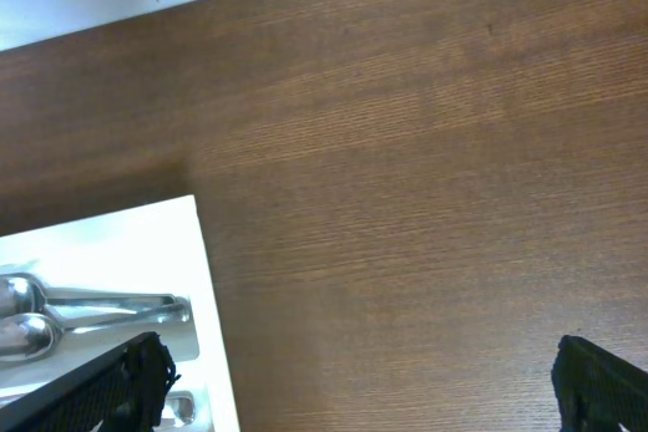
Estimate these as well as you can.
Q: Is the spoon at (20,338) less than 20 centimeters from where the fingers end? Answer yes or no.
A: no
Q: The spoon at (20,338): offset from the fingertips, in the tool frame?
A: left: 28.5 centimeters / down: 16.9 centimeters / forward: 18.6 centimeters
